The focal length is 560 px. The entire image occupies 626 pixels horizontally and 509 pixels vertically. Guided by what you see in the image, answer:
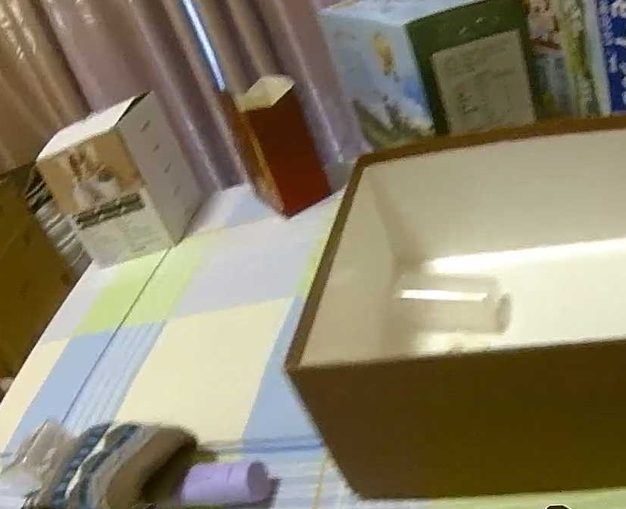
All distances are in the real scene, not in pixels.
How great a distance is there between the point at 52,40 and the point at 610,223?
1.60 m

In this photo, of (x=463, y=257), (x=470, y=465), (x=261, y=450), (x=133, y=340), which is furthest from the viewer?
(x=133, y=340)

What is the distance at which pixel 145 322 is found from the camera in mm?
604

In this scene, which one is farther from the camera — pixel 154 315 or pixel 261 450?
pixel 154 315

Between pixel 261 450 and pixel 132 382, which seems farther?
pixel 132 382

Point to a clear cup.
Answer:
[450,305]

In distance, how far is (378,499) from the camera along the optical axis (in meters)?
0.33

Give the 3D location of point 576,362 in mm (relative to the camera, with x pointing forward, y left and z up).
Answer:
(227, -115, -43)

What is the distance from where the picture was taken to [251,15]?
1.43 meters

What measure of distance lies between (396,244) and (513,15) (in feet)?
0.81

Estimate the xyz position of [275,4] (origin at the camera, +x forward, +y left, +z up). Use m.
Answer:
(1.400, 0.104, 0.663)

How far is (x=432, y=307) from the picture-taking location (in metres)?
0.43

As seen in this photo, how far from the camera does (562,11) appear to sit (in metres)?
0.54

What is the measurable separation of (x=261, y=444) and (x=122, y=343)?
25.3 centimetres

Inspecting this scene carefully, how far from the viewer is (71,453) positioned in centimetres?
40.5

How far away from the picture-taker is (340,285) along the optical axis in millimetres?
363

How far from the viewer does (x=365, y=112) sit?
71.2 cm

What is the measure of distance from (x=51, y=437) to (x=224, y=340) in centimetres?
18.3
